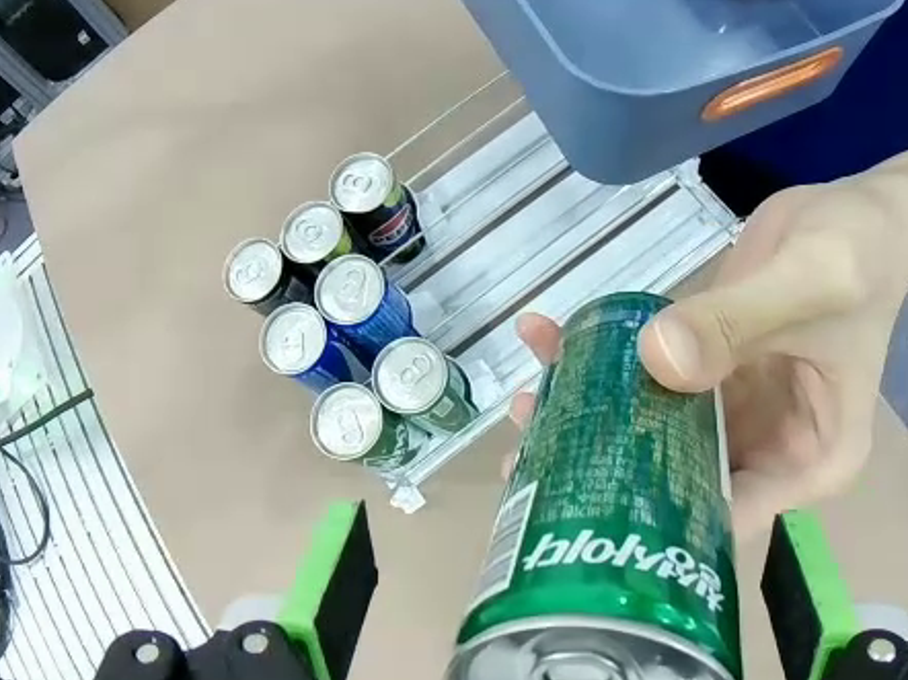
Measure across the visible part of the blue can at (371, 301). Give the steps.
Physical size ≈ 4.9 cm
Opposite edges: (337, 329), (391, 285)
Size in pixels = √((391 - 337)² + (329 - 285)²) = 70 px
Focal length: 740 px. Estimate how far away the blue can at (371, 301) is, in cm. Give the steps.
Distance from the camera = focal length × physical size / size in pixels = 740 × 4.9 / 70 = 51.8 cm
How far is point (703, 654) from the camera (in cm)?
10.4
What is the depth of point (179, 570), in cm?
59.5
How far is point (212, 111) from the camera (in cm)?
73.2
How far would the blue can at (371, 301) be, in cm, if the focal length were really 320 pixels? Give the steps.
Distance from the camera = focal length × physical size / size in pixels = 320 × 4.9 / 70 = 22.4 cm
